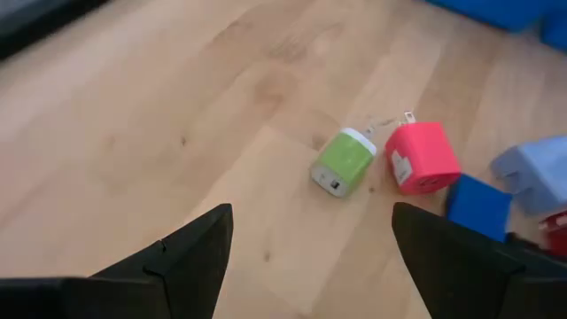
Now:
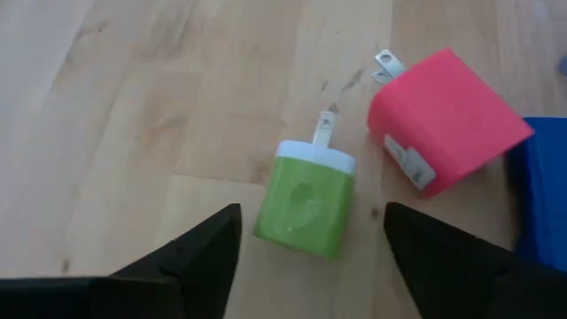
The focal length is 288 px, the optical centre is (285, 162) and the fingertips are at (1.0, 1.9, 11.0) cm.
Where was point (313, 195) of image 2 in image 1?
[353, 155]
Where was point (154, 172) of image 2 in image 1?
[254, 119]
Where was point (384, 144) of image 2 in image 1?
[391, 158]
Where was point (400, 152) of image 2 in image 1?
[399, 161]
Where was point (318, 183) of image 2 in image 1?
[357, 152]
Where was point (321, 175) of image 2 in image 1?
[359, 149]
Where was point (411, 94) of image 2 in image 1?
[414, 133]
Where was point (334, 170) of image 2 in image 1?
[366, 150]
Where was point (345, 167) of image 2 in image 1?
[372, 151]
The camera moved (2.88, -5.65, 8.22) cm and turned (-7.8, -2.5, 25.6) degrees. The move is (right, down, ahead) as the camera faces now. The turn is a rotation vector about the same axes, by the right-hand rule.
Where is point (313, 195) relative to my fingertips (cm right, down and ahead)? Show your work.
Same point in image 1: (353, 155)
Lens distortion: small
With the camera's turn undone = (353, 155) rotated by (7.8, 2.5, -25.6) degrees = (349, 84)
Disparity in y = 84 − 195 = -111 px
Pixels from centre = 84 − 162 = -78 px
Depth = (focal length × move down − pixels from centre × move ahead) / disparity = (288 × (-5.65) − (-78) × 8.22) / (-111) = (-1627.2 − (-641.16)) / (-111) = -986.04 / (-111) = 8.9 cm
Right of the camera = (x − centre x) × depth / focal length = (313 − 285) × 8.9 / 288 = 0.9 cm
Down from the camera = (y − centre y) × depth / focal length = (195 − 162) × 8.9 / 288 = 1.0 cm
From the fingertips = (right, down, depth) − fingertips = (0.9, 1.0, 8.9) − (1.0, 1.9, 11.0) = (-0.1, -0.9, -2.1) cm
Would the fingertips close on that exact spot? maybe
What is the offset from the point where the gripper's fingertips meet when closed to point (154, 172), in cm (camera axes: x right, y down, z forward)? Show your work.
Same point in image 1: (254, 119)
Lens distortion: small
With the camera's turn undone = (254, 119) rotated by (7.8, 2.5, -25.6) degrees = (241, 95)
Disparity in x = 241 − 154 = 87 px
Pixels from centre = 241 − 285 = -44 px
Depth = (focal length × move right − pixels from centre × move ahead) / disparity = (288 × 2.88 − (-44) × 8.22) / 87 = (829.44 − (-361.68)) / 87 = 1191.12 / 87 = 13.7 cm
Right of the camera = (x − centre x) × depth / focal length = (154 − 285) × 13.7 / 288 = -6.2 cm
Down from the camera = (y − centre y) × depth / focal length = (172 − 162) × 13.7 / 288 = 0.5 cm
From the fingertips = (right, down, depth) − fingertips = (-6.2, 0.5, 13.7) − (1.0, 1.9, 11.0) = (-7.2, -1.4, 2.7) cm
Would the fingertips close on that exact spot? no
